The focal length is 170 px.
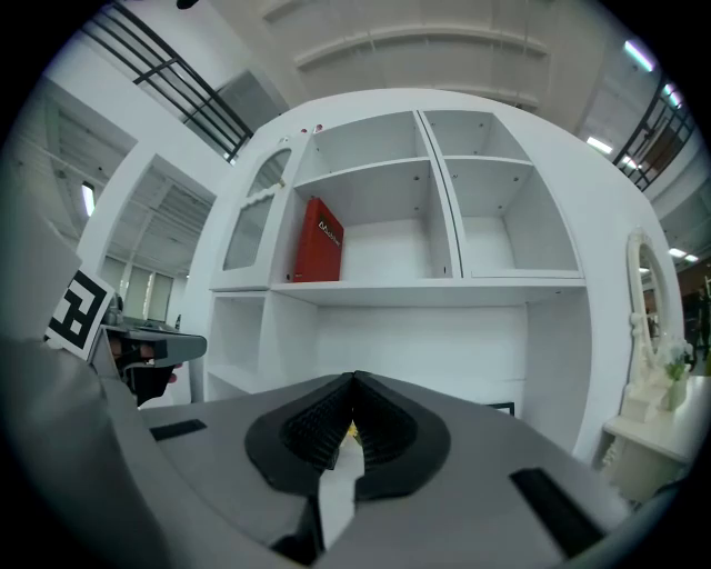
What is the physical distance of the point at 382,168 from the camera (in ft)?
1.220

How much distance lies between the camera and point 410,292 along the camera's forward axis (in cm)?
31.6

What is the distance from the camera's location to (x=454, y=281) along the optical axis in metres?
0.254

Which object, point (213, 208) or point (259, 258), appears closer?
point (259, 258)

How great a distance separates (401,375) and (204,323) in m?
0.917

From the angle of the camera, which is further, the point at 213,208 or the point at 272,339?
the point at 213,208

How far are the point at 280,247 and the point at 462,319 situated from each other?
1.788 feet

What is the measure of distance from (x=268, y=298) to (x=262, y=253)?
11.6 cm

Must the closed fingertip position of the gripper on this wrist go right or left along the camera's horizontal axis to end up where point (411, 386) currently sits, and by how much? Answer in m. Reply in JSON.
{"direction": "right", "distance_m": 0.039}

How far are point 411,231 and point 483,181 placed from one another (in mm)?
276

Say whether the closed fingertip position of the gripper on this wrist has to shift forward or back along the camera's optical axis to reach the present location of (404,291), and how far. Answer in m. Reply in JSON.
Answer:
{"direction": "forward", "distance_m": 0.201}

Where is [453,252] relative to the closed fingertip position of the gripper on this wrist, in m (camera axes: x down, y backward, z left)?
(-0.116, -0.161, -0.179)

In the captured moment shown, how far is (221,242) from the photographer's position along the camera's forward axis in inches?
19.16

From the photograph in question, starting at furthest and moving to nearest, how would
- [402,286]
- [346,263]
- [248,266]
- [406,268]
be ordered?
[346,263] > [406,268] > [248,266] > [402,286]

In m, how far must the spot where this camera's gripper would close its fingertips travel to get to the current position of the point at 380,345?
0.414

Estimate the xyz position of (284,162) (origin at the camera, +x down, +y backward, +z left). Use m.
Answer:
(-0.453, -0.493, 0.256)

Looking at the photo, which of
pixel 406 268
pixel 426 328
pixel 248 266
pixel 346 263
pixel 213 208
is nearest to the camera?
pixel 248 266

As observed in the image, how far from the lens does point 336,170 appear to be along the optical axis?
69.1 centimetres

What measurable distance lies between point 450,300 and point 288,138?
3.367 feet

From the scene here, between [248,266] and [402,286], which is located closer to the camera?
[402,286]

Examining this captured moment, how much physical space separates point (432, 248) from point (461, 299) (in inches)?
7.22

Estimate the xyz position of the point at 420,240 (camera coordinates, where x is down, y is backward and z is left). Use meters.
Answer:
(-0.163, -0.537, -0.219)

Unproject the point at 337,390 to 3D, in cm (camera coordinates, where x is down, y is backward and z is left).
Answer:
(5.8, -8.6, 1.1)

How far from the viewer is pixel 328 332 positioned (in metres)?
0.553

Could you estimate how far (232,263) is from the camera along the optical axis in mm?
441

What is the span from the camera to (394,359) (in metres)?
0.471

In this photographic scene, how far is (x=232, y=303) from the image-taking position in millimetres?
515
